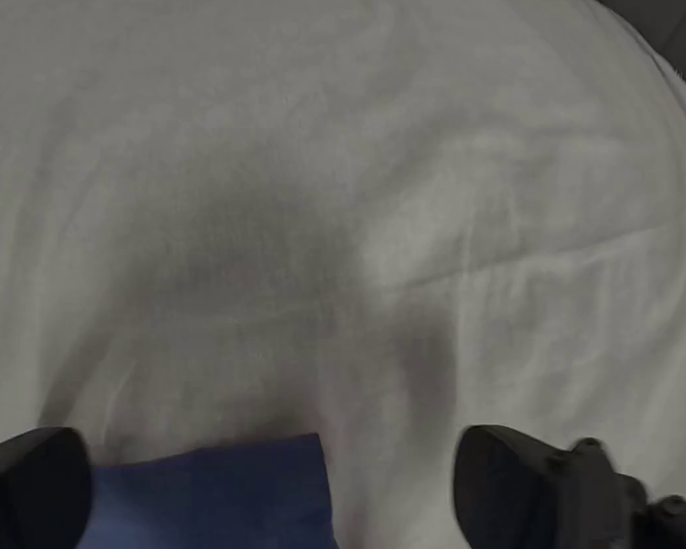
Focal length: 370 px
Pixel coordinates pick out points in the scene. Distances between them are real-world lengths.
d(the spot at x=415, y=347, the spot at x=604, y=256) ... 5.6 inches
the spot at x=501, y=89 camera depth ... 9.1 inches
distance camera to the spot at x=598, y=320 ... 6.8 inches
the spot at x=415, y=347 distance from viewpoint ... 5.6 inches
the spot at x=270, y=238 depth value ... 5.7 inches
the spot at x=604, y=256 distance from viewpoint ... 7.5 inches
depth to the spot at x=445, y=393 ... 5.4 inches
